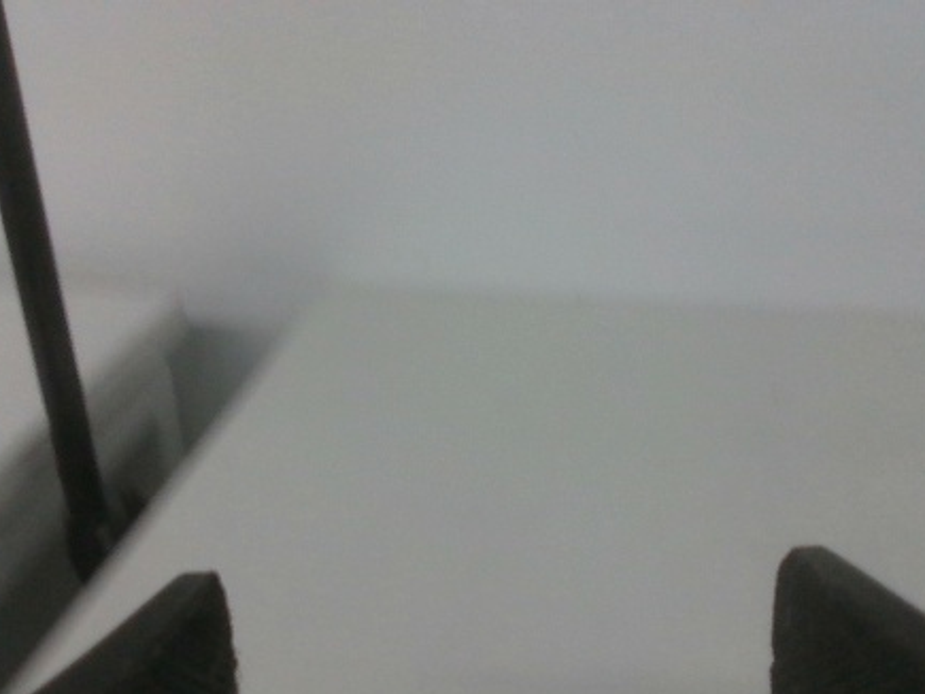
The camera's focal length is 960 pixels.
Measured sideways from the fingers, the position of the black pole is 0.208 metres left.
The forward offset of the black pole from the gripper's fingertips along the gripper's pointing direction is 0.346 metres.
